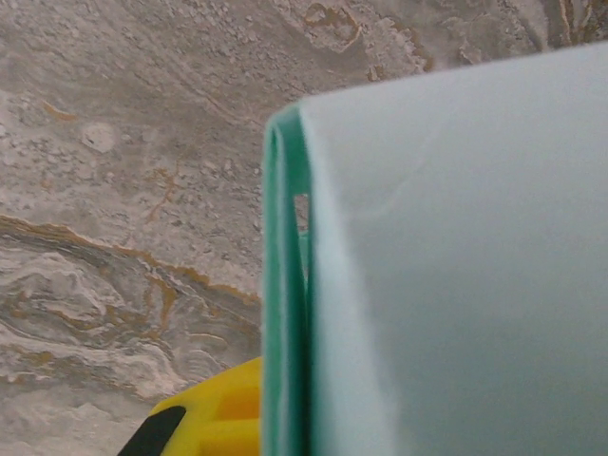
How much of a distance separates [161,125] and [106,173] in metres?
0.025

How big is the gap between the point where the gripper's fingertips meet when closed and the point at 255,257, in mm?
66

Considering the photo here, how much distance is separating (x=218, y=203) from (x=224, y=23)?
0.065 m

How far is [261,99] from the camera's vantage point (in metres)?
0.140

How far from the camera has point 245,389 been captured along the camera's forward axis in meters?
0.071

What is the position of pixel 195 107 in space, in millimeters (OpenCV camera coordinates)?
(-41, -44, 135)

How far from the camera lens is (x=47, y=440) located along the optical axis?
0.142 m

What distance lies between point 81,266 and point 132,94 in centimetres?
6.4

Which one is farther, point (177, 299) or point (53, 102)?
point (177, 299)

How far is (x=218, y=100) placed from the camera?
5.37 inches

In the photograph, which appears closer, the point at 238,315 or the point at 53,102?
the point at 53,102

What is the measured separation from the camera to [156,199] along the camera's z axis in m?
0.137

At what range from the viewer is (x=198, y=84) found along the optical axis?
0.438 ft

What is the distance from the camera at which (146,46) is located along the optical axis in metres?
0.127

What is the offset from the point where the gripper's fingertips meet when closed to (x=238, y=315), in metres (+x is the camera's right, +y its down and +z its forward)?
(-0.030, 0.001, 0.060)

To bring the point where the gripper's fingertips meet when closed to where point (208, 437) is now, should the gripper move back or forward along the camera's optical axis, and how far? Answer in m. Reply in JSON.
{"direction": "back", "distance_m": 0.036}

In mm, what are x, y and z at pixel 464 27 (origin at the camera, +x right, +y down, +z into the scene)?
(65, -85, 155)

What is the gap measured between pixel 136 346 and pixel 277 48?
126mm

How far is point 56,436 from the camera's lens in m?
0.143

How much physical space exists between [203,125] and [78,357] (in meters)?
0.100

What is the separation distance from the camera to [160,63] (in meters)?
0.129

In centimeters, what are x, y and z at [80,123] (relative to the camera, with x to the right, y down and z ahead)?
(-7.8, -3.6, 12.6)

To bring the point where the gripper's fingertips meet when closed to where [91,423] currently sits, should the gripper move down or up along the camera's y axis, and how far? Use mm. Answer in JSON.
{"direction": "down", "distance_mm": 42}
